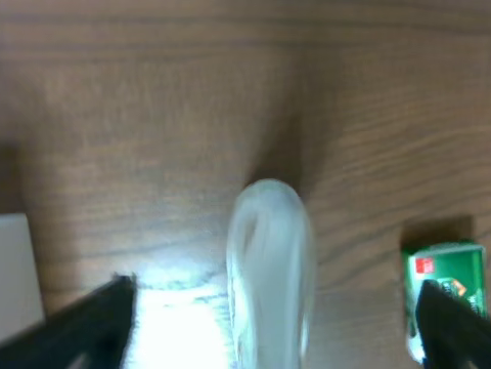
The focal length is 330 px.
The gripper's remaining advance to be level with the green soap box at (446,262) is 12.2cm.
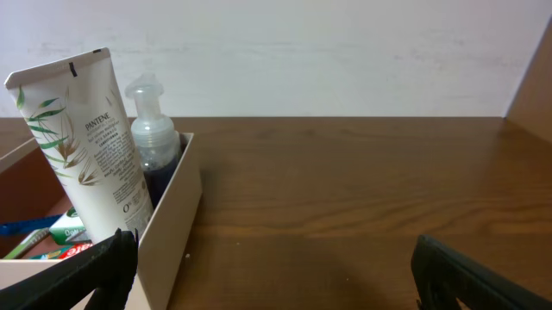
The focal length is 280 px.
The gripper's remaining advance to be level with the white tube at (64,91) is 8.9cm.
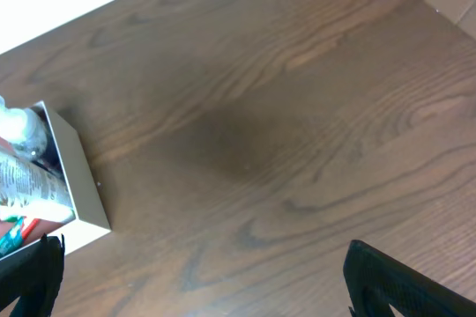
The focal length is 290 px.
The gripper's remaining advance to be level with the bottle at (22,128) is 25.5cm.
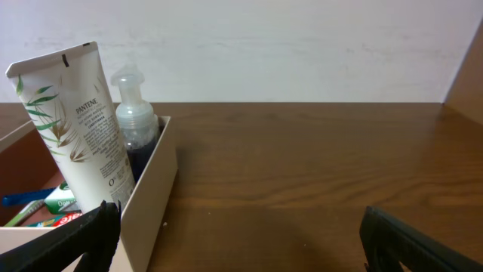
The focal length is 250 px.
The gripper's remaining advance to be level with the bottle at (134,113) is 18.9cm.
